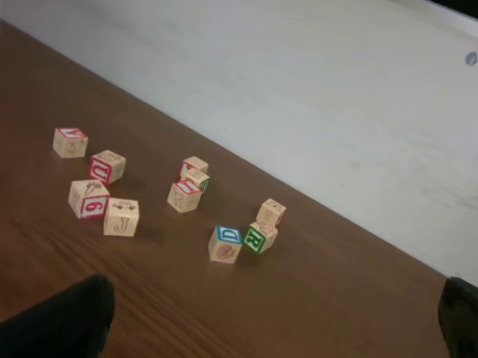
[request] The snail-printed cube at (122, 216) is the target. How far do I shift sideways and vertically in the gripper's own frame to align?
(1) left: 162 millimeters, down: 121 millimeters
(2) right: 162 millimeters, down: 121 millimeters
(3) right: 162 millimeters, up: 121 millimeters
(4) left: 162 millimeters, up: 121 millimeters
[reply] (1)
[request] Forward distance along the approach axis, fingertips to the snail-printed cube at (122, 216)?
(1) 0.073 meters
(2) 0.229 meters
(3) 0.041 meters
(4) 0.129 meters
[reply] (2)
